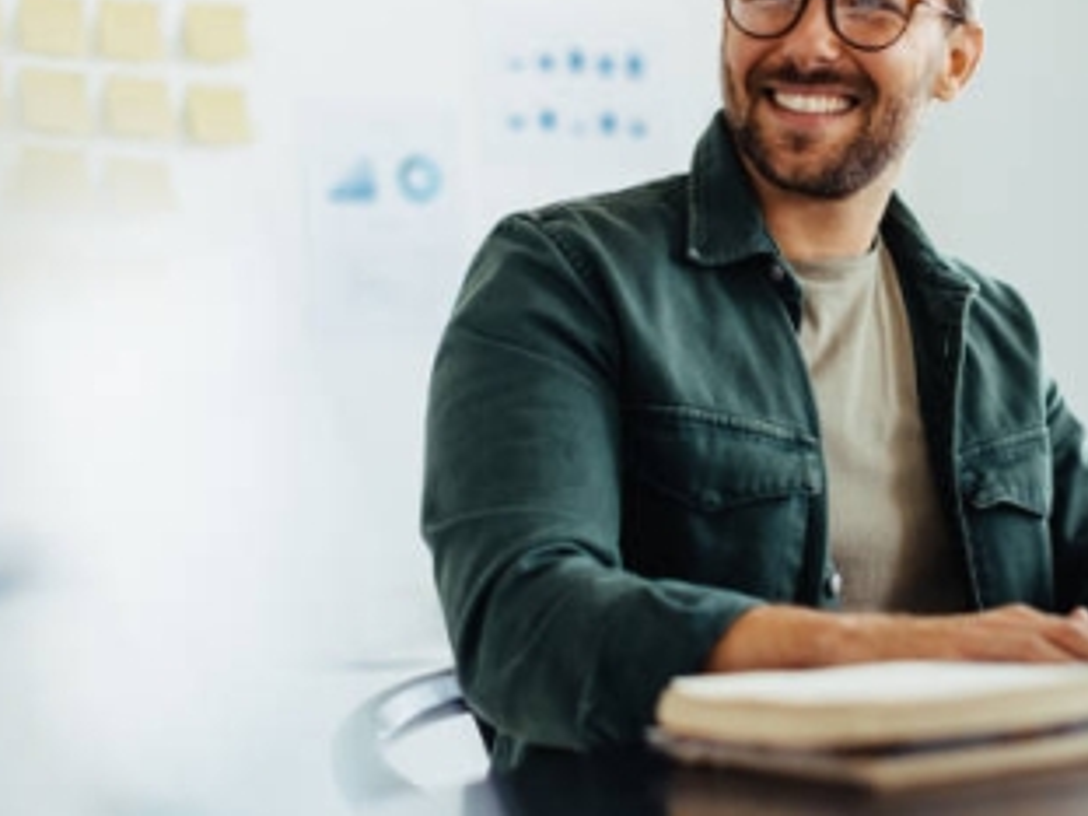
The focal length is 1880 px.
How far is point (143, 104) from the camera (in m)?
2.490
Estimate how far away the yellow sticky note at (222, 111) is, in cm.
255.3
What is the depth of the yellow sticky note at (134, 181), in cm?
247.3
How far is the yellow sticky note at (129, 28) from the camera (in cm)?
248.7
